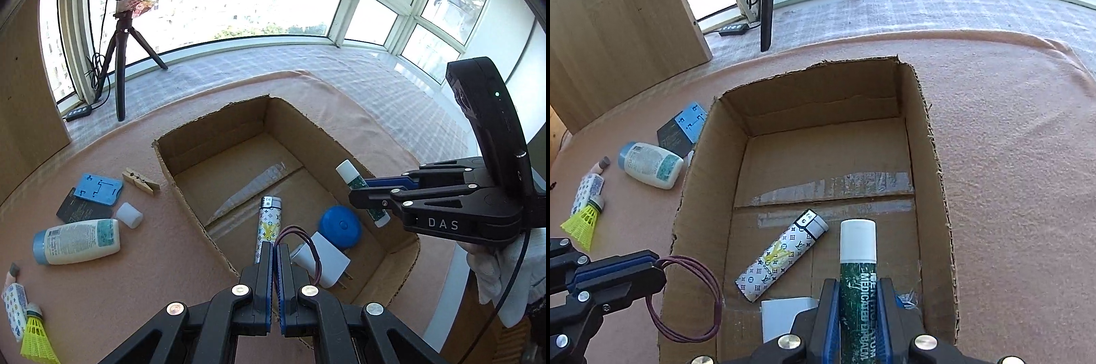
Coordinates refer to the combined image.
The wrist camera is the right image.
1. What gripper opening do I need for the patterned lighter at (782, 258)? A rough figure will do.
Somewhere near 22 mm.
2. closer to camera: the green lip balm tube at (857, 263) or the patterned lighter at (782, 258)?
Going with the green lip balm tube.
